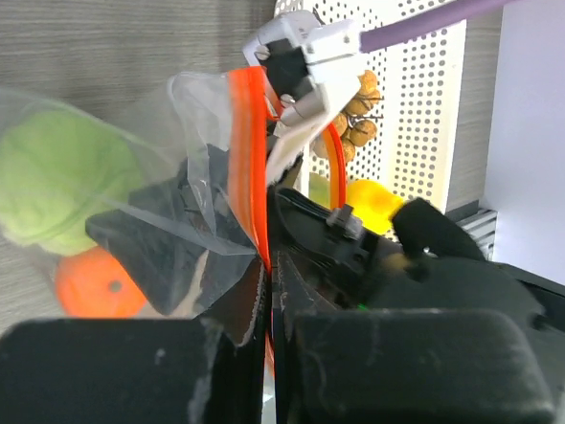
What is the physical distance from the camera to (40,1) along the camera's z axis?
0.273 meters

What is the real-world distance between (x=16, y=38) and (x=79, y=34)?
0.043 metres

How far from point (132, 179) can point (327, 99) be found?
0.228 meters

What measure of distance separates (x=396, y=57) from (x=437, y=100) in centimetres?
7.9

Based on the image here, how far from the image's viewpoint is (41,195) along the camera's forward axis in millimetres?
293

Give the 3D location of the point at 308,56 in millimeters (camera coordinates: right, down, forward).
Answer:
(10, -62, 150)

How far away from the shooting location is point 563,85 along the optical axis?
620 millimetres

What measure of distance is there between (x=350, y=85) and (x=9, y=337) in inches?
6.32

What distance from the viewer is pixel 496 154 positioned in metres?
0.739

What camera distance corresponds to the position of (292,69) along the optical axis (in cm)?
15.5

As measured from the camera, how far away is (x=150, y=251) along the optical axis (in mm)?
209

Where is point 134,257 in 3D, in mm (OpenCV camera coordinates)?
(-85, 26, 215)

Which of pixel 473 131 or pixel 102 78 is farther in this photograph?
pixel 473 131

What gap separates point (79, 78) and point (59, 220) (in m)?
0.116

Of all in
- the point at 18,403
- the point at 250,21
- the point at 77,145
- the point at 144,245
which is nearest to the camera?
the point at 18,403

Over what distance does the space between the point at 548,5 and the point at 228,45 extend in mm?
575

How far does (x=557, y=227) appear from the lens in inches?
27.07

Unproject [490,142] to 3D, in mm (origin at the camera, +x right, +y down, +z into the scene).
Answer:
(414, -139, 741)

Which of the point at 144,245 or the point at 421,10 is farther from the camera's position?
the point at 421,10

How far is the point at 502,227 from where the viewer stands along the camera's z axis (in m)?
0.774

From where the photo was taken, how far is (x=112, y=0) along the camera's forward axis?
0.299 metres

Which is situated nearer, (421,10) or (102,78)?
(102,78)

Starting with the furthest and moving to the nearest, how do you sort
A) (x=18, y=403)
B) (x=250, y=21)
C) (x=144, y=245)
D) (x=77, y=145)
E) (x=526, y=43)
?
1. (x=526, y=43)
2. (x=250, y=21)
3. (x=77, y=145)
4. (x=144, y=245)
5. (x=18, y=403)
